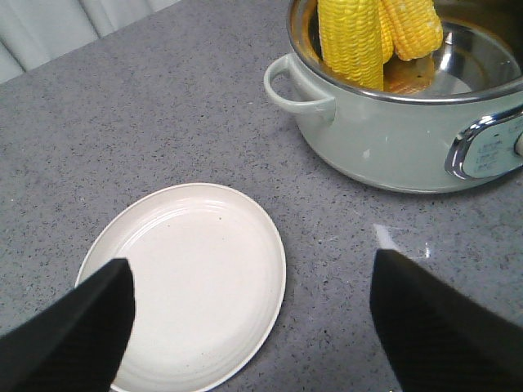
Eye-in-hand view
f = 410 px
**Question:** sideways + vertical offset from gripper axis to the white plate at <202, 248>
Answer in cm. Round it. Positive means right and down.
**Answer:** (-4, 14)

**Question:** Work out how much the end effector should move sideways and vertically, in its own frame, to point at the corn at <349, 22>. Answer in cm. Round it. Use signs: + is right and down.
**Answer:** (7, -7)

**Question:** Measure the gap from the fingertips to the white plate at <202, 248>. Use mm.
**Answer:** 282

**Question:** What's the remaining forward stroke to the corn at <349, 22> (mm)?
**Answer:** 215

